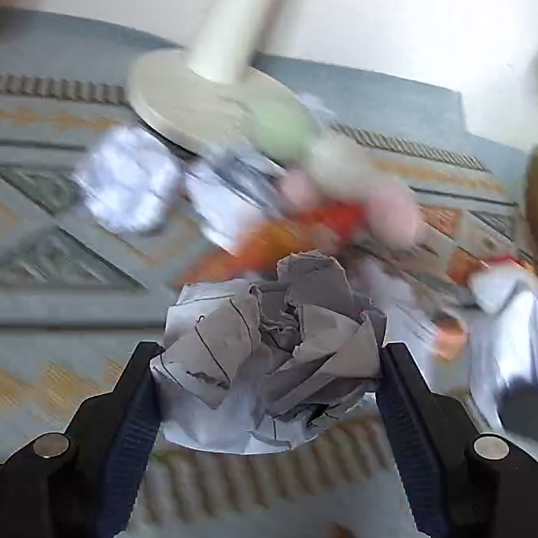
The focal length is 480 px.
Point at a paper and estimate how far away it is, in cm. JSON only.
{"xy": [263, 365], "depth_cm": 9.9}
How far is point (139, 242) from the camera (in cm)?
24.2
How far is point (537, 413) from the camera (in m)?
0.136
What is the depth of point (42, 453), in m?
0.070
